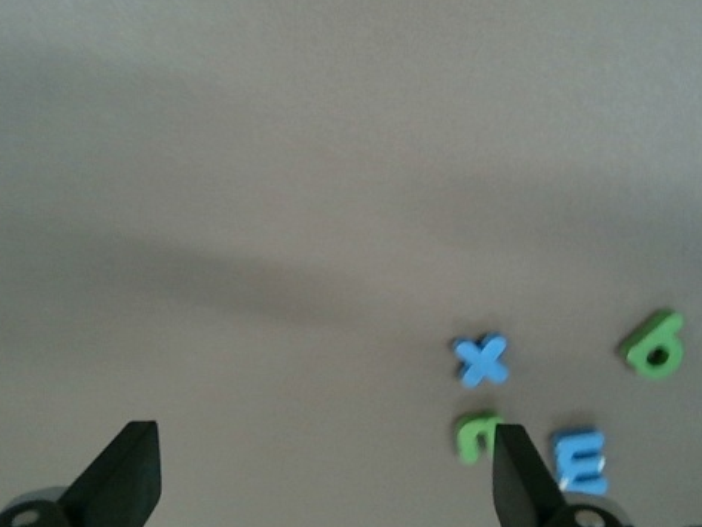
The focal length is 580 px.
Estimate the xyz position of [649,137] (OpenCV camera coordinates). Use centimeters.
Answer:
(13.6, -5.8, 25.6)

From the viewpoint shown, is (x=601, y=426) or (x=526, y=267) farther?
(x=601, y=426)

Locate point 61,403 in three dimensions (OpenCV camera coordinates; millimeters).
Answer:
(-151, 72, 304)

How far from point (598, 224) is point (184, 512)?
0.869 feet

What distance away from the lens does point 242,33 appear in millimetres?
249

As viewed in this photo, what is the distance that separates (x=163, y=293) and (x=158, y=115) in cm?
8.6

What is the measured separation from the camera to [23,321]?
291mm

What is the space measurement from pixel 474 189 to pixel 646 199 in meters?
0.081

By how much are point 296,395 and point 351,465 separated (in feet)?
0.163

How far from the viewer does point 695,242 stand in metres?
0.270

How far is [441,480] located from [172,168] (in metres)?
0.212

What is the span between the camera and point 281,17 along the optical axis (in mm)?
247

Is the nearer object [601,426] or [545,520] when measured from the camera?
[545,520]

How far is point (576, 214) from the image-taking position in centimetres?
26.8

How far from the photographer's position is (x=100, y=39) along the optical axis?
25.2cm

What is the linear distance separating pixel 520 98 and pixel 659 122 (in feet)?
0.213

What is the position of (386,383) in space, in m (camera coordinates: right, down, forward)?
(0.018, 0.061, 0.296)

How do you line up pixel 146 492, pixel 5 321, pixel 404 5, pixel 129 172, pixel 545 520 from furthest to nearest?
pixel 5 321 → pixel 129 172 → pixel 404 5 → pixel 146 492 → pixel 545 520

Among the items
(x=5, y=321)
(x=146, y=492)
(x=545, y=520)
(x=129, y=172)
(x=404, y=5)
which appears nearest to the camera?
(x=545, y=520)

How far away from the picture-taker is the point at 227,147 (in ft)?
0.865

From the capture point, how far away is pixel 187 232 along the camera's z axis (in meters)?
0.276

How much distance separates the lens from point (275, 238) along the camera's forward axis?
0.904ft

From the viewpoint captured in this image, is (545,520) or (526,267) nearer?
(545,520)
